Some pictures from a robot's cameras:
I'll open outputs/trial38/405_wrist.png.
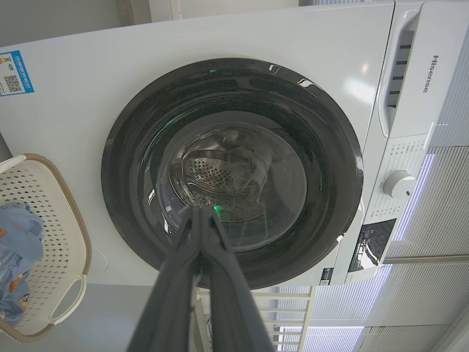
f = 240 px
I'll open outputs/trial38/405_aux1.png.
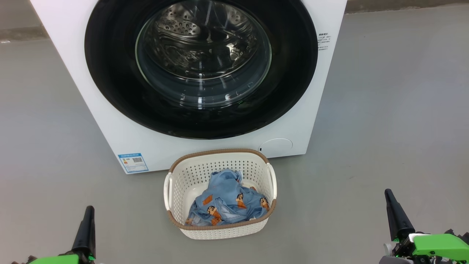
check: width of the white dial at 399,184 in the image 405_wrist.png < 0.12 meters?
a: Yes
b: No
a
